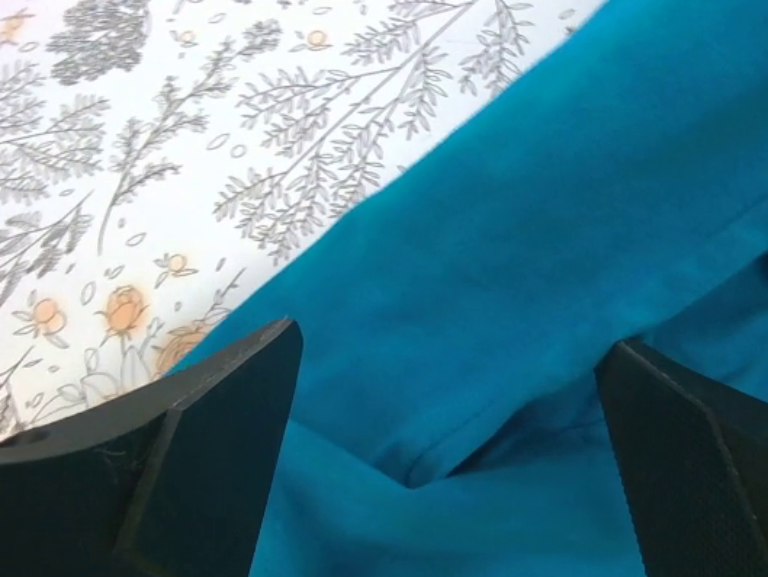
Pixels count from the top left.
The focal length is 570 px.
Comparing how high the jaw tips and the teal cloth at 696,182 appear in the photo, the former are lower.
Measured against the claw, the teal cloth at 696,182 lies right.
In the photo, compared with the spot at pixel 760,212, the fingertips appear lower.
